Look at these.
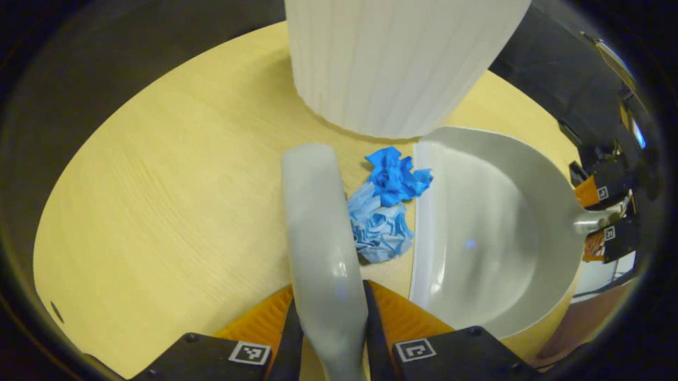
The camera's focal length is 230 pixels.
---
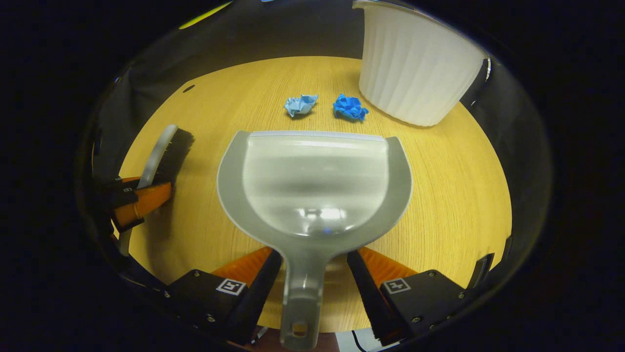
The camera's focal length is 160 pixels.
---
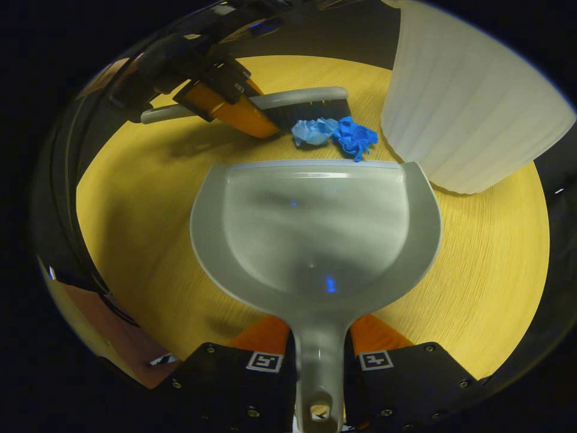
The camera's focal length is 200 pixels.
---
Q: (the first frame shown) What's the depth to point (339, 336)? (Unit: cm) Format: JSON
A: {"estimate_cm": 9.2}
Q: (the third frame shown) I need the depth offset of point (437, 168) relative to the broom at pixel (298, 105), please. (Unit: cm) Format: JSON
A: {"estimate_cm": -3.5}
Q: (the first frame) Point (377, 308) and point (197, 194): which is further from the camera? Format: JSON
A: {"estimate": "point (197, 194)"}
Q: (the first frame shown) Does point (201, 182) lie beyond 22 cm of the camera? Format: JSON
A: {"estimate": false}
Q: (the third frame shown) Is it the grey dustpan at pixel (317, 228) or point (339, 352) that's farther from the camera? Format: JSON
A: {"estimate": "grey dustpan at pixel (317, 228)"}
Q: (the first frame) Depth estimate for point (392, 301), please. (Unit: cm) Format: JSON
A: {"estimate_cm": 11.1}
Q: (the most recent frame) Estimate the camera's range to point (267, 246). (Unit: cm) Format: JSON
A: {"estimate_cm": 16.9}
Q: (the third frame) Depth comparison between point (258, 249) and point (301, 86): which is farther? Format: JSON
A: {"estimate": "point (301, 86)"}
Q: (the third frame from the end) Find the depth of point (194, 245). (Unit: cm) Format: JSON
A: {"estimate_cm": 14.7}
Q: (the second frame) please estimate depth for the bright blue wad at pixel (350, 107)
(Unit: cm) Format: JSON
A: {"estimate_cm": 20.0}
